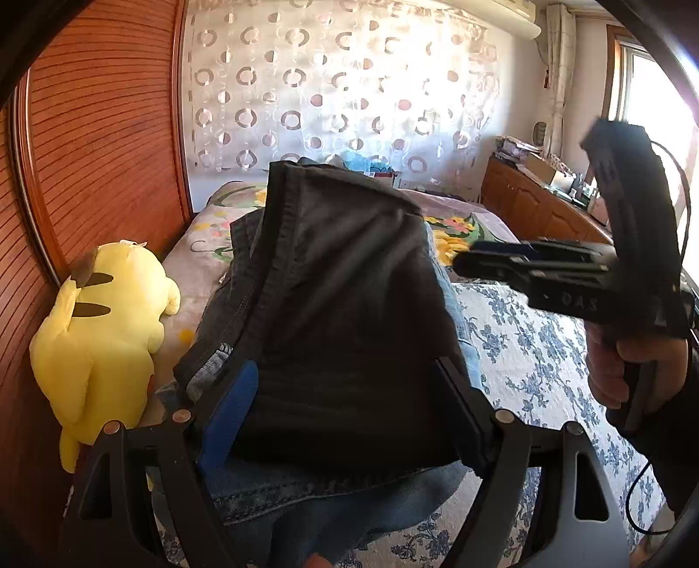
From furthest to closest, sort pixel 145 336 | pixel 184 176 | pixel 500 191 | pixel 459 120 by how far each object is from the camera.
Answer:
pixel 500 191 → pixel 459 120 → pixel 184 176 → pixel 145 336

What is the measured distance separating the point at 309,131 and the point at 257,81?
0.53m

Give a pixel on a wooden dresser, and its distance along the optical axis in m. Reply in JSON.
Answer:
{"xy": [533, 206], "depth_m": 1.408}

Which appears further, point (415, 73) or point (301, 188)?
point (415, 73)

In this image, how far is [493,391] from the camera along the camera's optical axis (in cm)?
22.1

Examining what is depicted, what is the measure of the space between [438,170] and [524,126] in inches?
38.03

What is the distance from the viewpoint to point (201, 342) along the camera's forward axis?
4.53 inches

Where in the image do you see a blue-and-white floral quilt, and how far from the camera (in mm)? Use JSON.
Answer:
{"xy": [524, 350], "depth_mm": 261}

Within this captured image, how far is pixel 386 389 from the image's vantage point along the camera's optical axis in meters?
0.11

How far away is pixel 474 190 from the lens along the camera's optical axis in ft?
6.37

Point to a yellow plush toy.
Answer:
(109,315)

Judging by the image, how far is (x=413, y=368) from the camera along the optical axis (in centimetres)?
11.9

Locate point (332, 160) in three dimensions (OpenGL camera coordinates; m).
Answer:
(-0.078, 0.955, -1.768)

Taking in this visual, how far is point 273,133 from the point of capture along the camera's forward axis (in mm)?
1581

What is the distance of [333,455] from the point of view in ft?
0.29

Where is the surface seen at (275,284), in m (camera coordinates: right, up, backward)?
(-0.038, 0.005, -0.149)

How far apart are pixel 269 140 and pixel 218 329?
6.216 ft

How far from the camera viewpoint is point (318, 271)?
0.15 metres

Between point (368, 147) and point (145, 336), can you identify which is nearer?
point (145, 336)

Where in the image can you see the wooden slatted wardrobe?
(101, 131)

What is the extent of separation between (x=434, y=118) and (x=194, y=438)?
2.11 m
